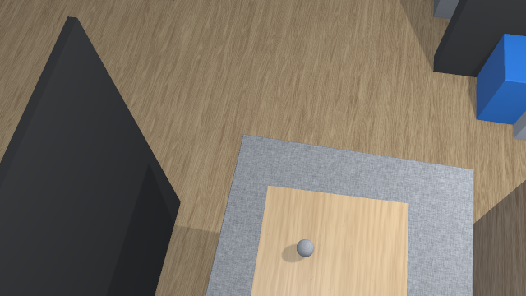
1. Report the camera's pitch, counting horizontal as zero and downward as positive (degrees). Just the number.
64
